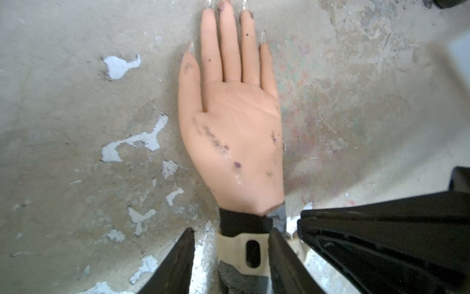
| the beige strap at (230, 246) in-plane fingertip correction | 1 millimetre to the left, 12 millimetres down |
